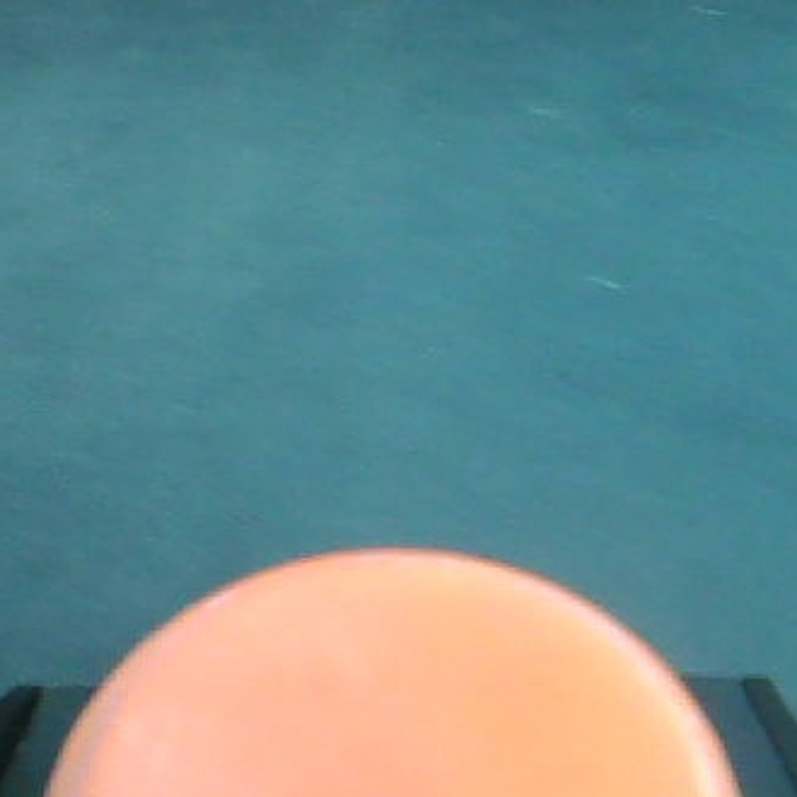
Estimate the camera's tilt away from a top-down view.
43 degrees.
